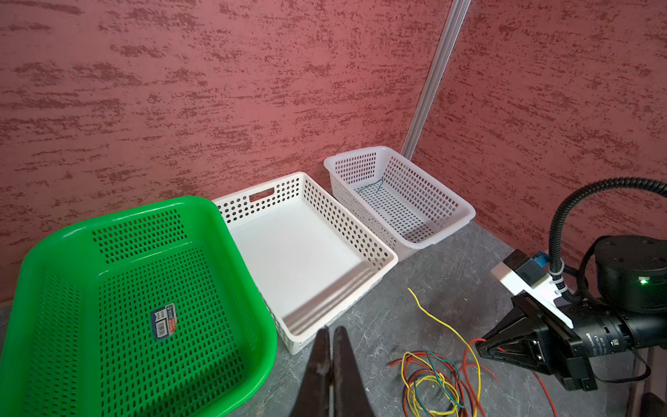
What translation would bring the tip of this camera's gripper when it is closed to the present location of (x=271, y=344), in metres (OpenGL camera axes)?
(-0.079, -0.118, -0.212)

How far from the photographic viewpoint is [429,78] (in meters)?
0.763

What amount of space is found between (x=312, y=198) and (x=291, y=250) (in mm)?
154

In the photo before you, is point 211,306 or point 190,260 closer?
point 211,306

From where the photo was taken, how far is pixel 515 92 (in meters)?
0.621

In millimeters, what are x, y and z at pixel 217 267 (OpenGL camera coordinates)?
(-222, -111, -460)

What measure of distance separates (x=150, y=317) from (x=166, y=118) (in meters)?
0.312

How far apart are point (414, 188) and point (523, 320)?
17.30 inches

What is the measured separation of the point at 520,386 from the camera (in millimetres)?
408

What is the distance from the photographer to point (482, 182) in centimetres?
75.0

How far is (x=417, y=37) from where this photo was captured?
0.635 meters

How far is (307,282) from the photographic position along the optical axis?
487 mm

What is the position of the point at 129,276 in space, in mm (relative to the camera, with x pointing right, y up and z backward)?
(-377, -121, -437)

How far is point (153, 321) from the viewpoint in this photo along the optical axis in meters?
0.386

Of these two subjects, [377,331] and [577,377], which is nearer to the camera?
[577,377]

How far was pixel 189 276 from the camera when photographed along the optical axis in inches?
17.82

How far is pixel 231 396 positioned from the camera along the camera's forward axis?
10.32 inches

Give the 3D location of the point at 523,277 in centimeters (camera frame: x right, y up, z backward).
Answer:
(24.1, -8.3, -29.3)

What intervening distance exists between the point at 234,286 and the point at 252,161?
10.36 inches

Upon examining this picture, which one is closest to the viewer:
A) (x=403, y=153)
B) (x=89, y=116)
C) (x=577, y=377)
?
(x=577, y=377)

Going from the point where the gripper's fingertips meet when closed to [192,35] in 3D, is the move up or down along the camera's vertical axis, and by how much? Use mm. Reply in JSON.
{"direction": "up", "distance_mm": 289}

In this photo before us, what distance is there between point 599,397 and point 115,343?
817 mm

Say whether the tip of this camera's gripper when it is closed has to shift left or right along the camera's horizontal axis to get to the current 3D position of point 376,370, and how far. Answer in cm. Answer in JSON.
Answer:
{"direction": "right", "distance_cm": 7.5}

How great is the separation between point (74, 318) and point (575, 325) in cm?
69.1

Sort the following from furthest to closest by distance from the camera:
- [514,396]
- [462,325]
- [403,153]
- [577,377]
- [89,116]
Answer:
[403,153]
[462,325]
[514,396]
[89,116]
[577,377]

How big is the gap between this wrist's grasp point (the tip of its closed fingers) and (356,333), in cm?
37.7
